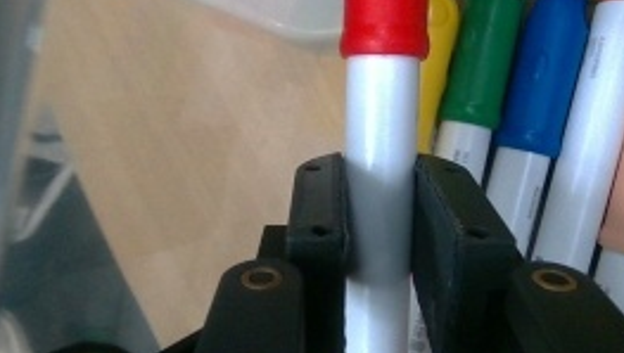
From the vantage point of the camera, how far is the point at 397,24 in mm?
94

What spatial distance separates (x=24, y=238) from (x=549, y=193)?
0.739ft

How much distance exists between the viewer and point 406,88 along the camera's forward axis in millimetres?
97

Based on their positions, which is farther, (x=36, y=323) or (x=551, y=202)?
(x=36, y=323)

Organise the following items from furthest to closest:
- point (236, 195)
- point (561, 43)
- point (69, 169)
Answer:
point (69, 169), point (236, 195), point (561, 43)

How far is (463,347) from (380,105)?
4.5cm

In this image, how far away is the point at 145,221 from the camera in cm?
21.4

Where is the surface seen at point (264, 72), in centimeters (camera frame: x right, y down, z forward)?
(-1.8, -3.9, 19.3)

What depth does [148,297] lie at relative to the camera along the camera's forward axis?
0.697ft

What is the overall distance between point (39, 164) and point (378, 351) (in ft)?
0.665

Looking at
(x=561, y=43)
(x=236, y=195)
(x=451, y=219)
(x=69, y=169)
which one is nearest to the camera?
(x=451, y=219)

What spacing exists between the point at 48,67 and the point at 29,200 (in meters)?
0.062

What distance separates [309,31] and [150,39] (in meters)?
0.077

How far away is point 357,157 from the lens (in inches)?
3.98

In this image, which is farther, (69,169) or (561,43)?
(69,169)

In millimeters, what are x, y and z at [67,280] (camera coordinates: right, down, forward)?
(-108, 46, 231)

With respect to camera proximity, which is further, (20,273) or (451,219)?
(20,273)

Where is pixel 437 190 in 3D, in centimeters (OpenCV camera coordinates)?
(2.2, 0.2, 8.8)

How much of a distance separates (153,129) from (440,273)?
162mm

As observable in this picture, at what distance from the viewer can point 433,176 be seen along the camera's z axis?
9.3cm

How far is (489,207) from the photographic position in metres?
0.084

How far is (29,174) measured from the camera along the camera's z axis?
0.242m

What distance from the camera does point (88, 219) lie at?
0.743 feet
